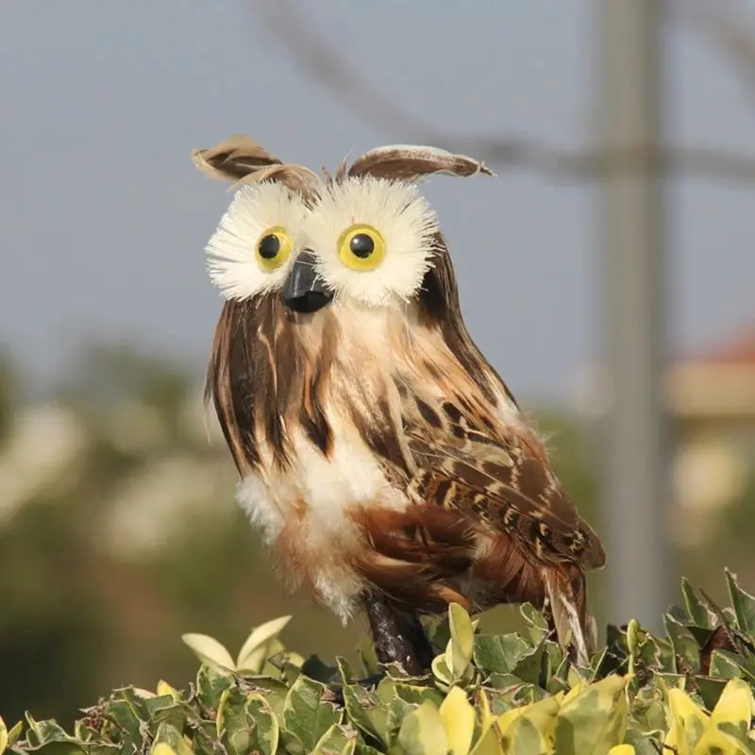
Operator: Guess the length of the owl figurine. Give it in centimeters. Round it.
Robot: 30
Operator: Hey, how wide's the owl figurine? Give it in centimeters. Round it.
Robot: 13
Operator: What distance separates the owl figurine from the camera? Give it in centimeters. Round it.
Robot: 96
